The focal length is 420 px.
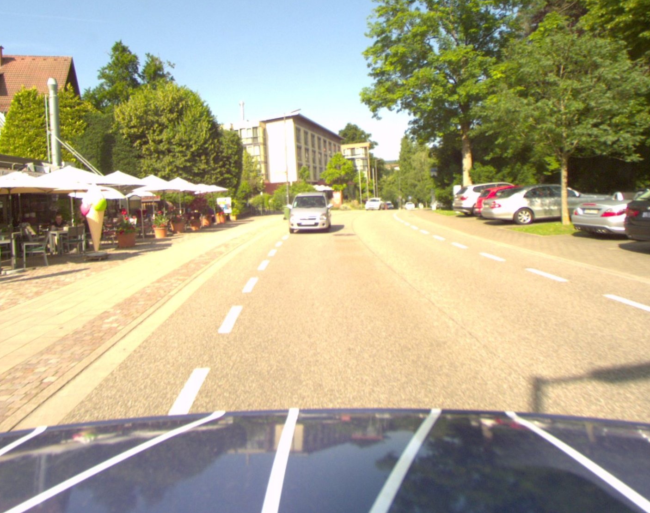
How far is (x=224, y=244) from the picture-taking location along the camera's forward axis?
14.6m

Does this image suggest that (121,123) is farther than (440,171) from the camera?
No

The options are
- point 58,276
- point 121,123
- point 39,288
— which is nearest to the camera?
point 39,288

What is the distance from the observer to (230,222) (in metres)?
27.1

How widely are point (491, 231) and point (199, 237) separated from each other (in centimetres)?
1166

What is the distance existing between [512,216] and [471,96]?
1338 cm

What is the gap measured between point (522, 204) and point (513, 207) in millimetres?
345

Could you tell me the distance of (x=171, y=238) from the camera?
1782cm

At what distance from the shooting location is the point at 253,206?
4005 cm

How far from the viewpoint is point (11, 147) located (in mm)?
24844

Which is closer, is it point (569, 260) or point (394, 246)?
point (569, 260)

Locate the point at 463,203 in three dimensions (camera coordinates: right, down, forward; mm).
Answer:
(6727, -2673, 21239)

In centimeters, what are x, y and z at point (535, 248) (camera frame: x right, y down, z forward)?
(548, -27, 1164)

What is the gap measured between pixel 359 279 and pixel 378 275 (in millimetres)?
548

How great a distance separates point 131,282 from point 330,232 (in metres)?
10.9

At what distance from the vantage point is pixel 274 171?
65885 mm

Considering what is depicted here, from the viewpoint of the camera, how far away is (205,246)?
14.0 metres

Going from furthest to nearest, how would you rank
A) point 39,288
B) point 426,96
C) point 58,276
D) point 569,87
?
point 426,96
point 569,87
point 58,276
point 39,288

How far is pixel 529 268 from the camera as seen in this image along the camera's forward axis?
921 cm

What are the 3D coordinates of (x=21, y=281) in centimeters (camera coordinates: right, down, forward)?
(-680, 56, 903)

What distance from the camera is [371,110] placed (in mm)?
30673

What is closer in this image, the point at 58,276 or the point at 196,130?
the point at 58,276

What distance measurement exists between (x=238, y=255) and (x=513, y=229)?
33.8ft
